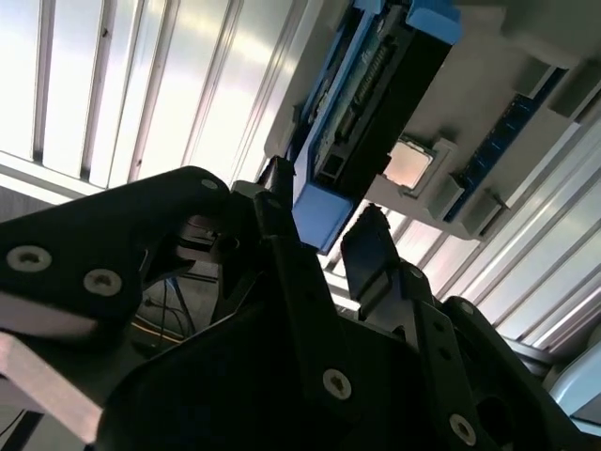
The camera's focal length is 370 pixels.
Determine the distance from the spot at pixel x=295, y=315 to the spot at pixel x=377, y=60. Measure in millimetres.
I'd say 97 millimetres.
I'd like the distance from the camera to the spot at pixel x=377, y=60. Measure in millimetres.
Depth: 129 millimetres.
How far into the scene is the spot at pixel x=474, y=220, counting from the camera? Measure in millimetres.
Around 314 millimetres.
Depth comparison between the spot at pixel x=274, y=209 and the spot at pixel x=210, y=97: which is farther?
The spot at pixel x=210, y=97 lies farther out.
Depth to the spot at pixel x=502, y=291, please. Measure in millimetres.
Its depth is about 381 millimetres.
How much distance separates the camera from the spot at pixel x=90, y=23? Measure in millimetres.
It's 262 millimetres away.
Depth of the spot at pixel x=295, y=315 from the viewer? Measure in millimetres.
Roughly 73 millimetres.
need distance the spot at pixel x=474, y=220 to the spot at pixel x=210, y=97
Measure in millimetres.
It comes to 238 millimetres.
